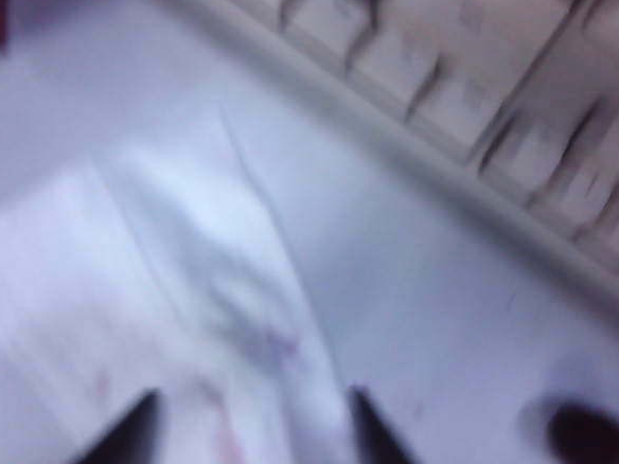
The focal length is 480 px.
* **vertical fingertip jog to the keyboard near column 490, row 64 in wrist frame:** Up: 4.1 cm
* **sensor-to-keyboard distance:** 15.1 cm
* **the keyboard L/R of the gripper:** Right
